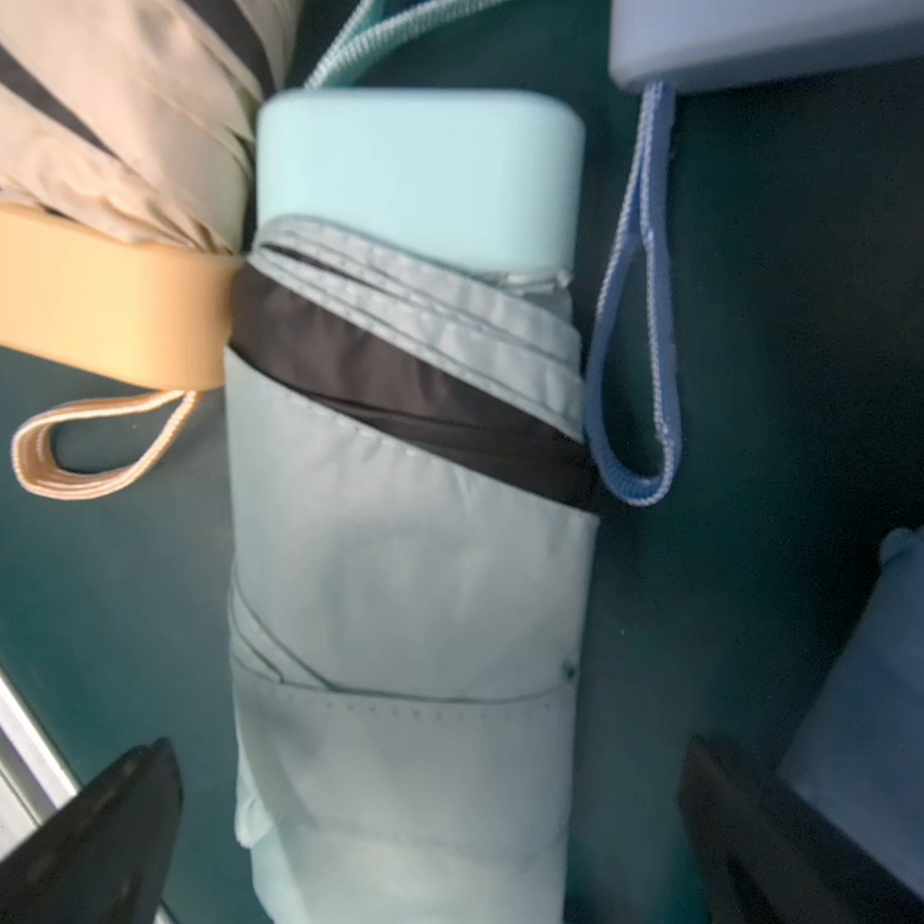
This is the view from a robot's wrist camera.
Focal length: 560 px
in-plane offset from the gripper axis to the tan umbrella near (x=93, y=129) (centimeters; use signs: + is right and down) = (-5.2, -9.3)
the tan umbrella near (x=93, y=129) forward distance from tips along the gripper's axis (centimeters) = 3.0
